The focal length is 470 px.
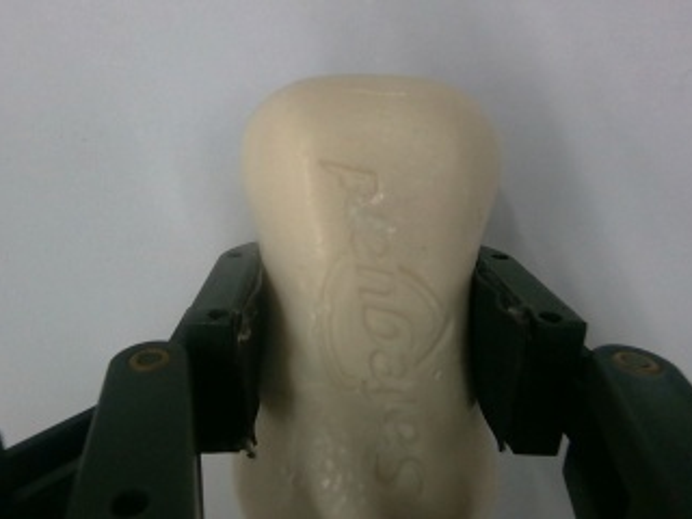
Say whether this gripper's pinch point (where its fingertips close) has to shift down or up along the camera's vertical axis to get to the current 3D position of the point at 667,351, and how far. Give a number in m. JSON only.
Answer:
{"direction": "down", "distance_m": 0.021}

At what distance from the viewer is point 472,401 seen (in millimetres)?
79

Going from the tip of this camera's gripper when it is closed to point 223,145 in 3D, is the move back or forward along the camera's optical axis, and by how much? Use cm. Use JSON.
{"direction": "forward", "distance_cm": 2.2}

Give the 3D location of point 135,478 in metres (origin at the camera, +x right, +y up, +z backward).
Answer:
(-0.021, -0.022, -0.045)

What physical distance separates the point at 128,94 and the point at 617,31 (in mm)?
146

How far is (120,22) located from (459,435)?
14.2 centimetres

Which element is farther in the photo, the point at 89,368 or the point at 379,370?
the point at 89,368

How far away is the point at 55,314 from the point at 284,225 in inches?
3.83

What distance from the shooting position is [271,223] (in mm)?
74

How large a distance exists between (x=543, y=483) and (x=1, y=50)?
0.656ft

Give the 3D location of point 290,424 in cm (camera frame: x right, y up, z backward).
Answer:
(-0.9, -2.5, -7.2)

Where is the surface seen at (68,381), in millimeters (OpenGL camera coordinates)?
(-80, -35, -130)

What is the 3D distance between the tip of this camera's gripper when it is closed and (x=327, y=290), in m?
0.044

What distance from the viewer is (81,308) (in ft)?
0.430

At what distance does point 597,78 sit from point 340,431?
13.3 cm

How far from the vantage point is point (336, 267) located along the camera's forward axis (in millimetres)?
69

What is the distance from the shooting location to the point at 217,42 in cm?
13.6

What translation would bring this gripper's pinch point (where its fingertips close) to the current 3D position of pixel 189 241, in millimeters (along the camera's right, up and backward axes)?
(-47, 12, -21)

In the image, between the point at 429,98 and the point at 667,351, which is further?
the point at 667,351

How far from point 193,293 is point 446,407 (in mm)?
86

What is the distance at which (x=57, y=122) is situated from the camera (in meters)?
0.131

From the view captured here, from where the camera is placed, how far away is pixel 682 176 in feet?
0.478

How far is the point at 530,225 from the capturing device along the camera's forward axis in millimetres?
142

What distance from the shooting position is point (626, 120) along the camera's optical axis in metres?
0.145

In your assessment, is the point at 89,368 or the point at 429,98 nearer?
the point at 429,98
